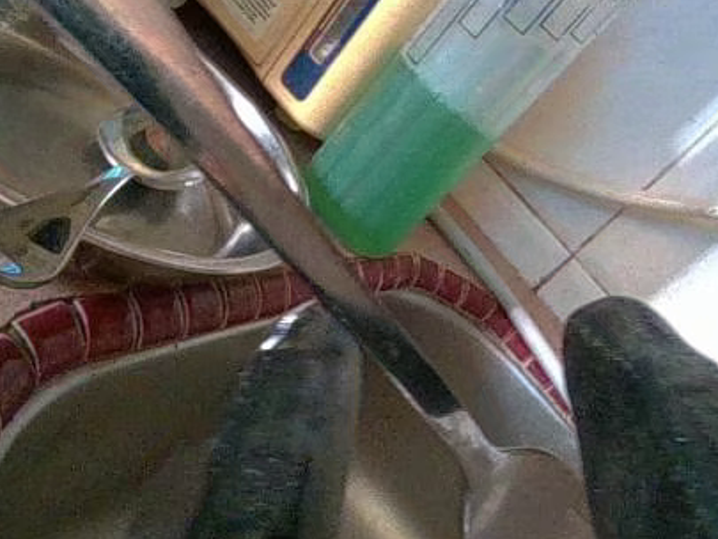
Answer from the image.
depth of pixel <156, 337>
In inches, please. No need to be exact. About 9 in
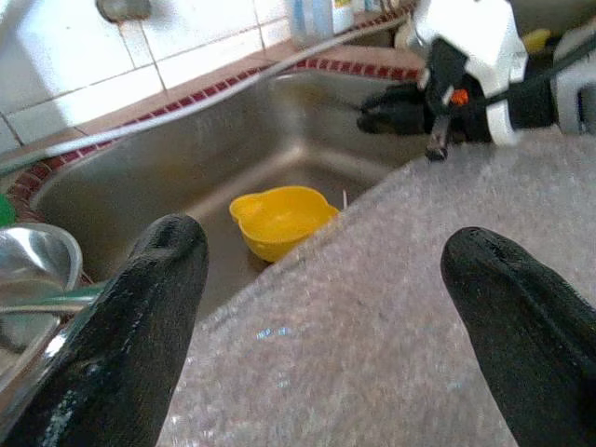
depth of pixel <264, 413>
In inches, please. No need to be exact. About 5 in
